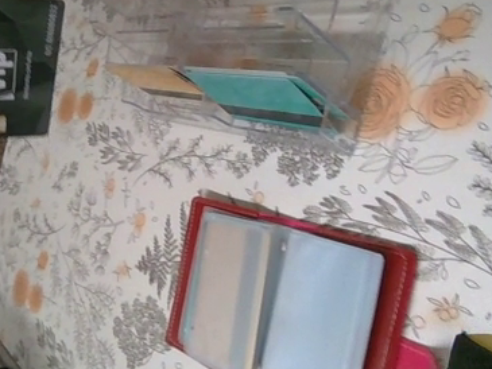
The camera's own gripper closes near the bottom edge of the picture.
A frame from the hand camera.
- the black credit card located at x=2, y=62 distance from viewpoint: 9.8 inches
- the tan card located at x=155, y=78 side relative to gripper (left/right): left
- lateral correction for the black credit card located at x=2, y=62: left
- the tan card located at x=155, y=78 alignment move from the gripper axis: left by 0.8 inches / down by 1.3 inches
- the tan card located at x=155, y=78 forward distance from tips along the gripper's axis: 11.6 inches
